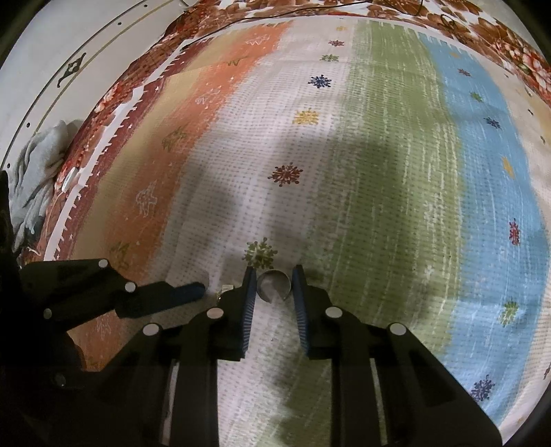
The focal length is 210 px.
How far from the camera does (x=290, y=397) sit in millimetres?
94

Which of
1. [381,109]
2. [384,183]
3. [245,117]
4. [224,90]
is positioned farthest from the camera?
[224,90]

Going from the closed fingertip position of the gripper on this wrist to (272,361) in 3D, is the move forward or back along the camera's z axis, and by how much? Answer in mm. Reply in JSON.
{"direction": "back", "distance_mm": 23}

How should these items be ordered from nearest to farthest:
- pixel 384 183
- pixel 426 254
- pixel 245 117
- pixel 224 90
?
pixel 426 254
pixel 384 183
pixel 245 117
pixel 224 90

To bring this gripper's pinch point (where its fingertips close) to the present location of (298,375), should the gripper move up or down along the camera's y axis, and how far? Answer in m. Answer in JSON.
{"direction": "down", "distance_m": 0.053}

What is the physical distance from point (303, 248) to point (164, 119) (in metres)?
0.24

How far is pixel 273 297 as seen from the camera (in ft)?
0.39

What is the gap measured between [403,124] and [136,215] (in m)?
0.25

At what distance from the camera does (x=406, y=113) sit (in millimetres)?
139

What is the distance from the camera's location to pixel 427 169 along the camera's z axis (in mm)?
120

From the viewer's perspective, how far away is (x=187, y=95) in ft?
0.76

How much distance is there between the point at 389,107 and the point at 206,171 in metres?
0.17

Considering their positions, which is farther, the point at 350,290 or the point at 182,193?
the point at 182,193

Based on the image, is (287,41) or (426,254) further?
(287,41)

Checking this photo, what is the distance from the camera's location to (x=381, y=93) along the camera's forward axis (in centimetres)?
15.3

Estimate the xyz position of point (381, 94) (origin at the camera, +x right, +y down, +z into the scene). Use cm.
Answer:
(9.8, -11.9, 15.3)

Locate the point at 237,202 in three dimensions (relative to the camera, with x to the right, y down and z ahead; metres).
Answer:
(-0.027, -0.014, 0.149)

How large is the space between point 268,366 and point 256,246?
0.251 ft

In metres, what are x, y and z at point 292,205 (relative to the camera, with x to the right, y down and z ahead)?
(0.011, -0.011, 0.138)

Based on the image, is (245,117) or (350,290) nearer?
(350,290)

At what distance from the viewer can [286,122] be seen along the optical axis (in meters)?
0.17

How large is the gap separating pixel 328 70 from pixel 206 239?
209mm

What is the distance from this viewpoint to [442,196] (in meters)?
0.11

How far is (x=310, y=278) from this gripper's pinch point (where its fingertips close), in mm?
22

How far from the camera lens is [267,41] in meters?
0.24

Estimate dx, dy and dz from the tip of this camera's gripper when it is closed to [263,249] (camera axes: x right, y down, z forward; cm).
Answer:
(-0.9, -1.9, 0.3)

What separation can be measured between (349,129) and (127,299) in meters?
0.19
